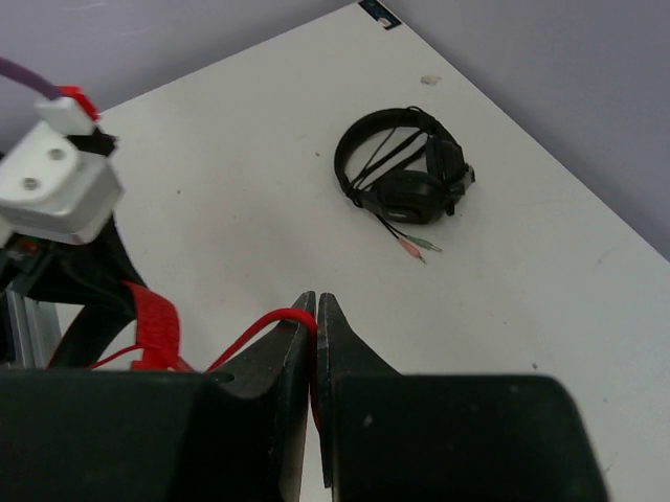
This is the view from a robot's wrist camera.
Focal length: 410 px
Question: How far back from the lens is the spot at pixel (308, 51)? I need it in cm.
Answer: 74.0 centimetres from the camera.

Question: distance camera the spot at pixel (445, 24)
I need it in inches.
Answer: About 26.3 inches.

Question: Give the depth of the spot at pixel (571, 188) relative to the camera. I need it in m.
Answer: 0.550 metres from the camera.

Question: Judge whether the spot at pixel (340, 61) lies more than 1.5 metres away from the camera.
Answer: No

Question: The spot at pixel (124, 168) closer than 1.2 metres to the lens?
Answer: Yes

